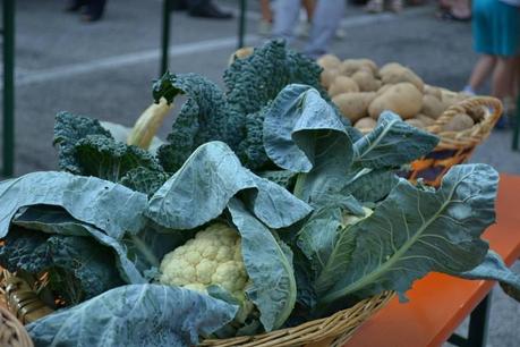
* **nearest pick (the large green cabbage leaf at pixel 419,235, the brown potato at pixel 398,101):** large green cabbage leaf
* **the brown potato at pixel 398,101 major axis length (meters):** 0.1
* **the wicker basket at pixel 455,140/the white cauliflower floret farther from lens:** wicker basket
